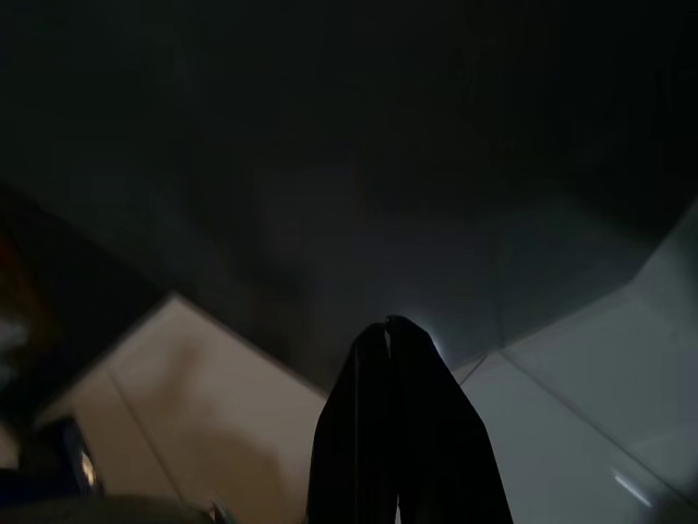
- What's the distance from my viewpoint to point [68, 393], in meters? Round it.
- 0.87 meters
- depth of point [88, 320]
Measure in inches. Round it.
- 38 inches
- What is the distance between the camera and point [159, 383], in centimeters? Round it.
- 84 centimeters
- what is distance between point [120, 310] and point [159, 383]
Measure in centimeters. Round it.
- 21 centimeters
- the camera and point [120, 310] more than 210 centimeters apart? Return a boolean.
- false
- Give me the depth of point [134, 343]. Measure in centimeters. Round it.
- 89 centimeters
